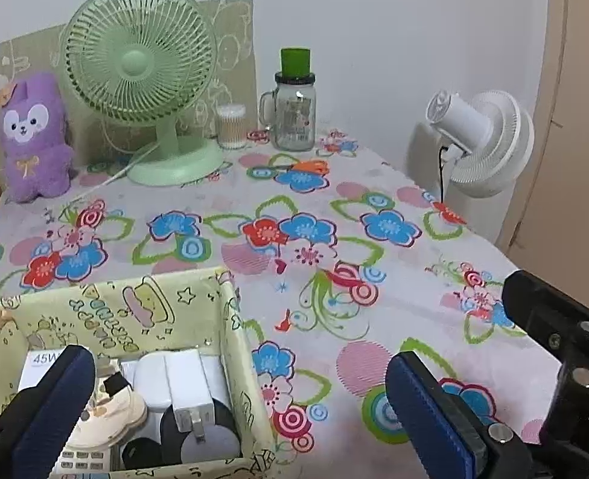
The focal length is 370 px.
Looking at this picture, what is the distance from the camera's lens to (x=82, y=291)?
238mm

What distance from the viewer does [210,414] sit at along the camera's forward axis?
218 mm

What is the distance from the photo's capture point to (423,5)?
745 mm

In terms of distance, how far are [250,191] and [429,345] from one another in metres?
0.338

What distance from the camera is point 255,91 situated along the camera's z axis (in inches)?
28.08

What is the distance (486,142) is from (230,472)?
34.63 inches

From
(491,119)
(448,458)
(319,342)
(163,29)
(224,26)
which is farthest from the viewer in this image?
(491,119)

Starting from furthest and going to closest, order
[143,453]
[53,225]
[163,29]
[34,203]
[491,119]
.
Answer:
1. [491,119]
2. [34,203]
3. [53,225]
4. [163,29]
5. [143,453]

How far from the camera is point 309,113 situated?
2.086ft

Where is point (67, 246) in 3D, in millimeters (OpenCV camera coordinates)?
(-301, 9, 428)

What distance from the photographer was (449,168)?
87.1 centimetres

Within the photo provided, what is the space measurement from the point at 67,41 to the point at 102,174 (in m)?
0.271

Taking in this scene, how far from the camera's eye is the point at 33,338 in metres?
0.242

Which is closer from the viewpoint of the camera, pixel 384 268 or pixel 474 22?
pixel 384 268

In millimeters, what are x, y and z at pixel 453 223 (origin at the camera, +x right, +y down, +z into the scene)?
(229, -23, 499)

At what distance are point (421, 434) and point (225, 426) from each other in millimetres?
182

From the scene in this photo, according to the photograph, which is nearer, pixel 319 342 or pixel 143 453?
pixel 143 453

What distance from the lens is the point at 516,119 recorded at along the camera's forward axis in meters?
0.718

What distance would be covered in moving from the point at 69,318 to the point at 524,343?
1.404ft

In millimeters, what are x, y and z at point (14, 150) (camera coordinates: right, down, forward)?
(-454, -152, 470)

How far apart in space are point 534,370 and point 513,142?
599 millimetres

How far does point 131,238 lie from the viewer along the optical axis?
0.446 meters

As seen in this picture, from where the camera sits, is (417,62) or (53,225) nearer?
(53,225)
